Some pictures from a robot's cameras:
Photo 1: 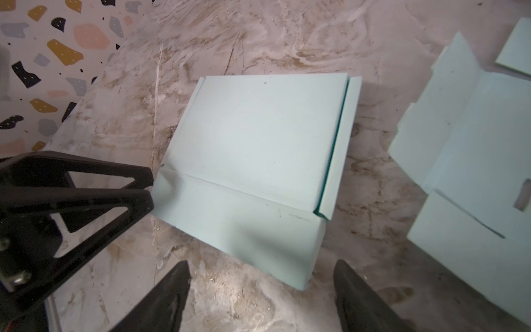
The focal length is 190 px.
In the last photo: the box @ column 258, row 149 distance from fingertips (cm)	7.6
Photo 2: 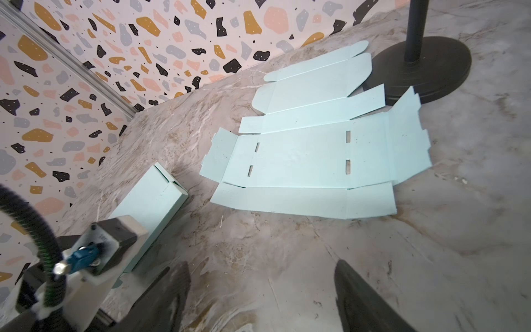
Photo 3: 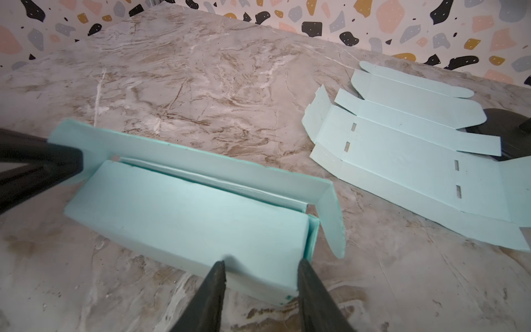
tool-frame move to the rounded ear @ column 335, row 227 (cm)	4.2 right, 1.1 up and 1.6 forward
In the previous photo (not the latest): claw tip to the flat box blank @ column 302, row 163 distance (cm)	18.5
